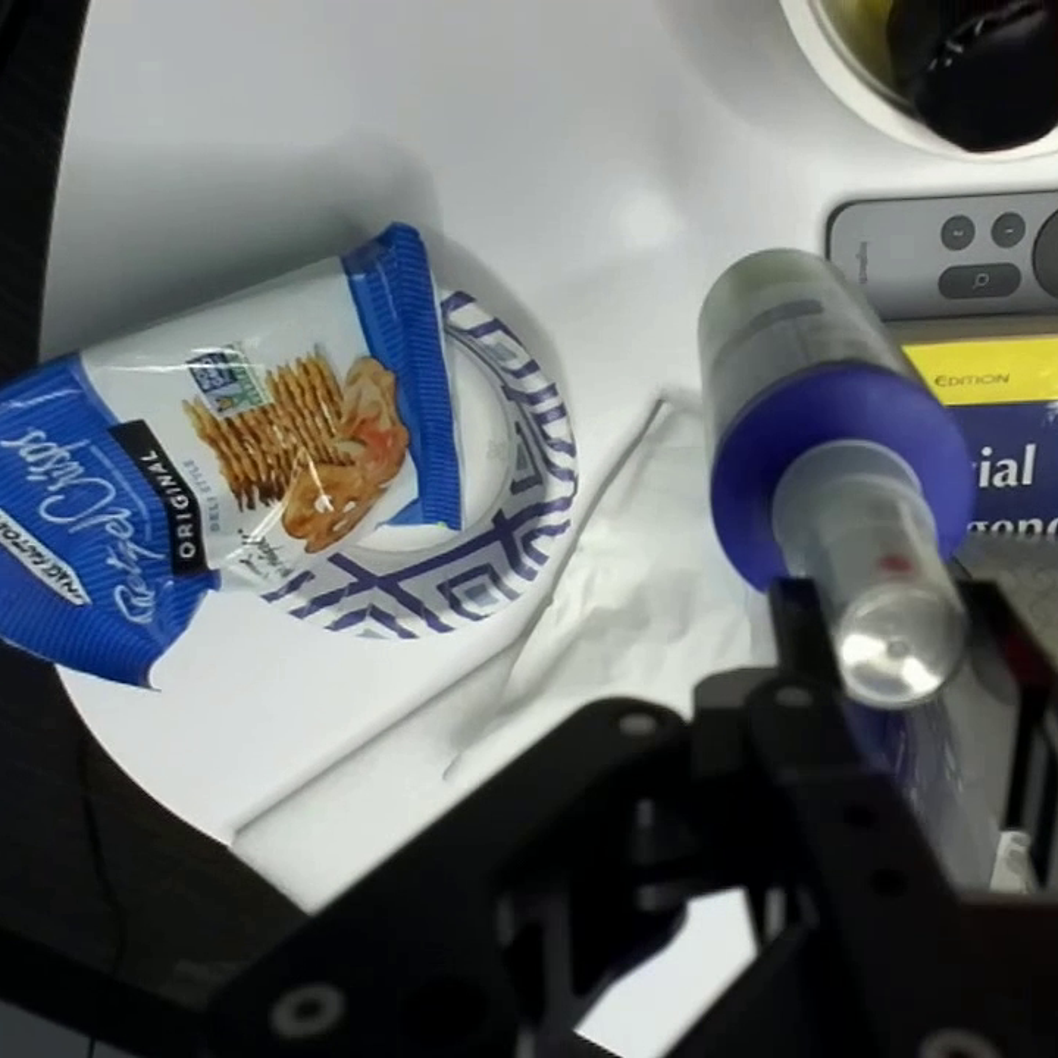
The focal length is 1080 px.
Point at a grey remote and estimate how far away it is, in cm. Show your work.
Pixel: (914, 265)
Edges: (1004, 193), (1011, 313)
Size in the image = sqrt((1011 - 1004)^2 + (313 - 193)^2) = 120 px
Physical size ≈ 4.5 cm
Distance = focal length * physical size / size in the image = 1080 * 4.5 / 120 = 40.5 cm
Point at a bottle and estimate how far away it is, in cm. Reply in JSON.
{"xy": [833, 404], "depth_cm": 19.8}
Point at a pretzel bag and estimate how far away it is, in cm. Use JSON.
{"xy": [224, 456], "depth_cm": 37.1}
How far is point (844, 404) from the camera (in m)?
0.198
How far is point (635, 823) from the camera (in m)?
0.114
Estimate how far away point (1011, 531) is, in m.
0.424
